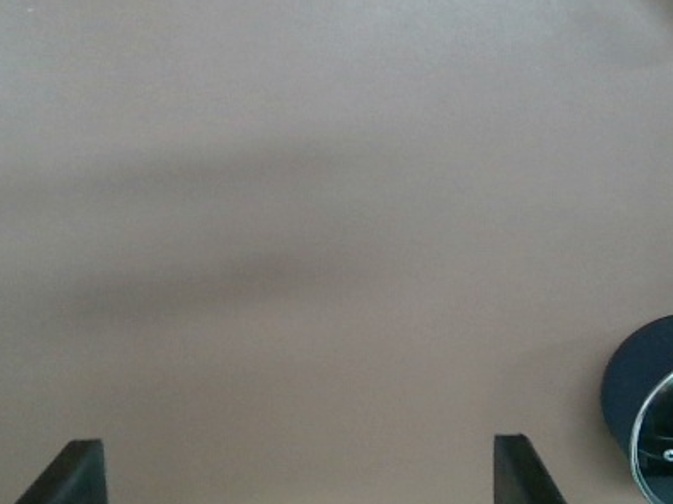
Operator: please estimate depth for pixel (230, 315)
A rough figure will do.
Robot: 621 mm
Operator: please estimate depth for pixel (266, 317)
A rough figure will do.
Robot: 621 mm
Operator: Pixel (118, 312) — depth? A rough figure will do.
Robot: 624 mm
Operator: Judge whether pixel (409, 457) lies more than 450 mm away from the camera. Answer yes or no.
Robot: Yes
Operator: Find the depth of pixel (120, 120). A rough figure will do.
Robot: 571 mm
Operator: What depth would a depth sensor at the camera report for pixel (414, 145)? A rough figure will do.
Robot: 570 mm
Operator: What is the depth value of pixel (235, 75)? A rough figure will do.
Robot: 557 mm
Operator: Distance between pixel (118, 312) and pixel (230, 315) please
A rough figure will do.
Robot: 106 mm
